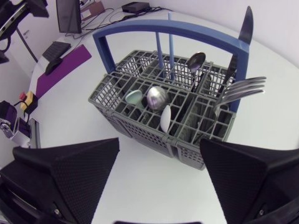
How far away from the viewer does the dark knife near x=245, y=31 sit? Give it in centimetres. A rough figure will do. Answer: ~9cm
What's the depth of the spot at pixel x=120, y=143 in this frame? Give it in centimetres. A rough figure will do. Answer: ~31cm
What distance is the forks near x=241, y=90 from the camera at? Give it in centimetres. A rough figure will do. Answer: ~9cm
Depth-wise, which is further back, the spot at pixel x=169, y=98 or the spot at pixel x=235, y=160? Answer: the spot at pixel x=169, y=98
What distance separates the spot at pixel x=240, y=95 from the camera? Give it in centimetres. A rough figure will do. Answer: ~9cm
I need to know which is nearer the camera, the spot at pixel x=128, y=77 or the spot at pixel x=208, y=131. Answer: the spot at pixel x=208, y=131
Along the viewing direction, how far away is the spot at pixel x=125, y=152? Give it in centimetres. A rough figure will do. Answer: ~29cm
